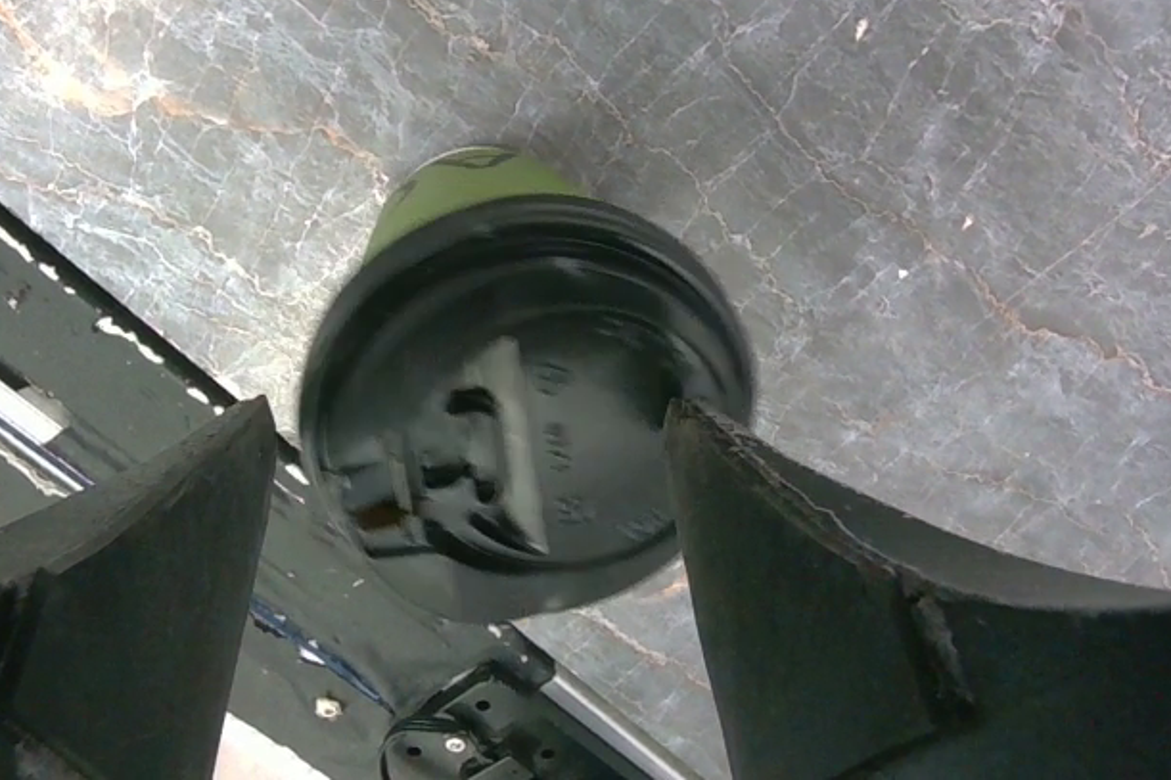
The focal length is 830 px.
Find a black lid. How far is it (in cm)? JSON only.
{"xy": [518, 338], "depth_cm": 14.6}
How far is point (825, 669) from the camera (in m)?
0.083
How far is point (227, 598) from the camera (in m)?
0.120
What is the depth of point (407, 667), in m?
0.338
